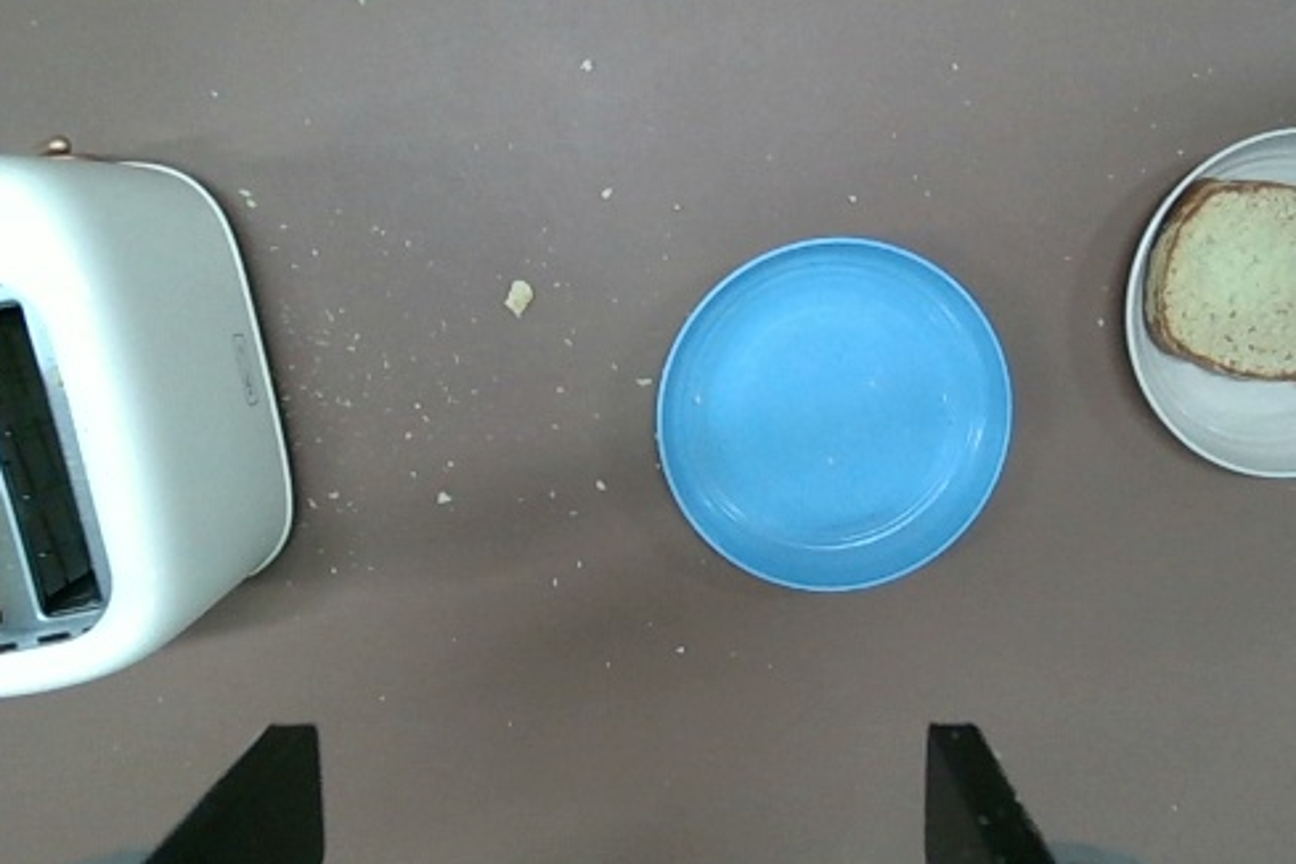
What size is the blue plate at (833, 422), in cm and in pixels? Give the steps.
Actual span: about 20.0 cm
Edges: (658, 414), (1011, 414)
Apparent span = 1011 - 658 = 353 px
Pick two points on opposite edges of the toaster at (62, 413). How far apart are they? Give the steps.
Actual span: about 21.5 cm
Edges: (2, 153), (122, 667)
Apparent span = sqrt((122 - 2)^2 + (667 - 153)^2) = 528 px
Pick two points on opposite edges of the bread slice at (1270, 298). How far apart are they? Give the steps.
Actual span: about 10.9 cm
Edges: (1254, 376), (1295, 187)
Apparent span = sqrt((1295 - 1254)^2 + (376 - 187)^2) = 193 px
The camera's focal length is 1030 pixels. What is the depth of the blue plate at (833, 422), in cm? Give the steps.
Distance = focal length * actual span / apparent span = 1030 * 20.0 / 353 = 58.4 cm
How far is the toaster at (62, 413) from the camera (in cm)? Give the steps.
Distance = focal length * actual span / apparent span = 1030 * 21.5 / 528 = 41.9 cm
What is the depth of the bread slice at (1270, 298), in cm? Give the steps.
Distance = focal length * actual span / apparent span = 1030 * 10.9 / 193 = 58.2 cm
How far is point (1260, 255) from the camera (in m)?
0.578
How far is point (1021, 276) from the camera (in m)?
0.594
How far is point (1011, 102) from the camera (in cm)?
58.1
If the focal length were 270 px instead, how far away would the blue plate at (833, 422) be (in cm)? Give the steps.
Distance = focal length * actual span / apparent span = 270 * 20.0 / 353 = 15.3 cm
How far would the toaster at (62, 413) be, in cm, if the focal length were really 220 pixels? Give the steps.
Distance = focal length * actual span / apparent span = 220 * 21.5 / 528 = 9.0 cm
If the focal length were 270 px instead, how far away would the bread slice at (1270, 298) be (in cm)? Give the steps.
Distance = focal length * actual span / apparent span = 270 * 10.9 / 193 = 15.2 cm
